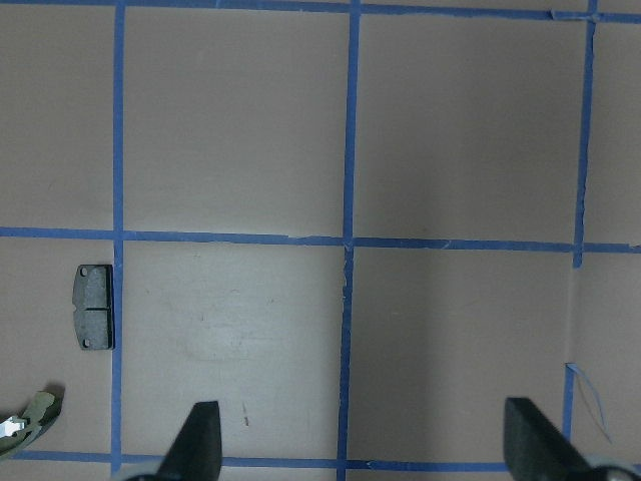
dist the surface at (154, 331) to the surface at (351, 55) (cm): 35.2
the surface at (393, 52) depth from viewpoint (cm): 47.7
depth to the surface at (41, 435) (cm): 49.3
